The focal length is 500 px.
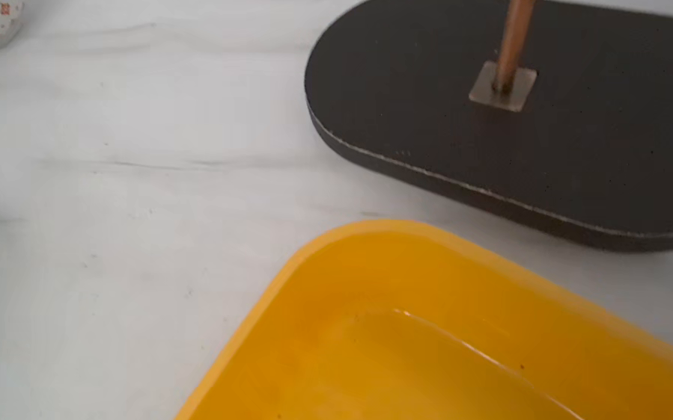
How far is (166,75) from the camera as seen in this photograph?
361 mm

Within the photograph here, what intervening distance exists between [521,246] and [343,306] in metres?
0.089

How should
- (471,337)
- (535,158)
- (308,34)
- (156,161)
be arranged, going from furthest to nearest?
(308,34)
(156,161)
(535,158)
(471,337)

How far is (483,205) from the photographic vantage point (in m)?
0.274

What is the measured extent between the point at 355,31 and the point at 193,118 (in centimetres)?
11.9

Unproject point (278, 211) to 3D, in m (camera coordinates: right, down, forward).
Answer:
(-0.036, 0.000, 0.297)

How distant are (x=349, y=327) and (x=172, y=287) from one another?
104mm

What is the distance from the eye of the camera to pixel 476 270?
0.675 ft

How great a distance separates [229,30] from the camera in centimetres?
37.2

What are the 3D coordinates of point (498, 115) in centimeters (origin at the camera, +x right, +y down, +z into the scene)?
(7.7, -4.5, 28.2)

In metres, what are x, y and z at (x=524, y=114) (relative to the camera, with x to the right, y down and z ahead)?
(0.087, -0.045, 0.280)

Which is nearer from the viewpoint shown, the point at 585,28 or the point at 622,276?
the point at 622,276

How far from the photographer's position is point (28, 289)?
0.295 m

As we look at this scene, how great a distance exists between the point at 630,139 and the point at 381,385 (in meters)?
0.152

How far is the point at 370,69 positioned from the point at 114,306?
201 millimetres

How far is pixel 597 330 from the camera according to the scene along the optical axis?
0.191 m

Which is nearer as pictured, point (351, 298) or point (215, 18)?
point (351, 298)

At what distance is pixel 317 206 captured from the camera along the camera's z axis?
295mm

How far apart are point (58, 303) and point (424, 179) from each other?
8.94 inches

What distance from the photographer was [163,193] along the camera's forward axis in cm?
31.5

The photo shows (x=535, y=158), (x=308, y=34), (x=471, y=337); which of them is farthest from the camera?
(x=308, y=34)

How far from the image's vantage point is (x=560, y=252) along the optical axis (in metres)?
0.269

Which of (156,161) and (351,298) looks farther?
(156,161)
